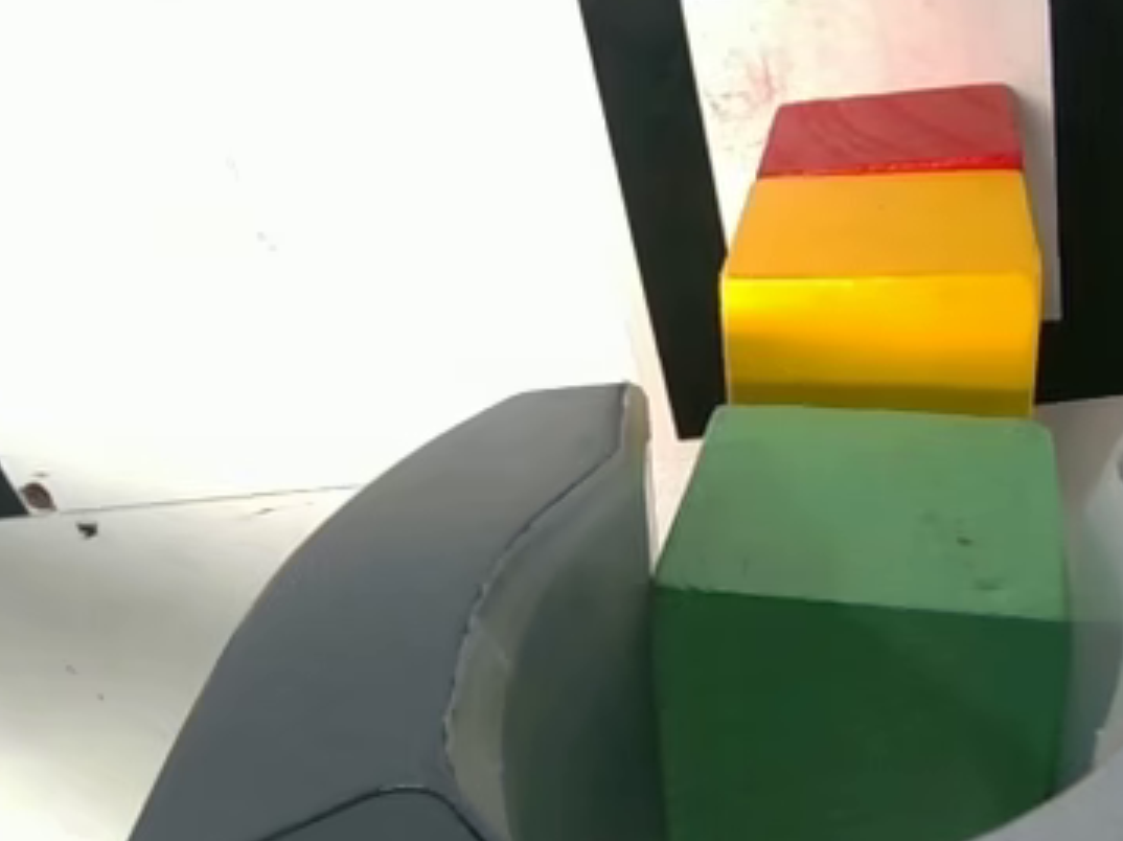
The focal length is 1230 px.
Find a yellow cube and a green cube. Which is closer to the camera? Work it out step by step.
Yellow cube: pixel (876, 290), depth ~ 15.2 cm
Green cube: pixel (861, 578), depth ~ 11.3 cm
Compare the depths: 11.3 < 15.2
Closer to the camera: green cube
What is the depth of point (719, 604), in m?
0.114
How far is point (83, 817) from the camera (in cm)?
37.3
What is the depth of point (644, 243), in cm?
24.0
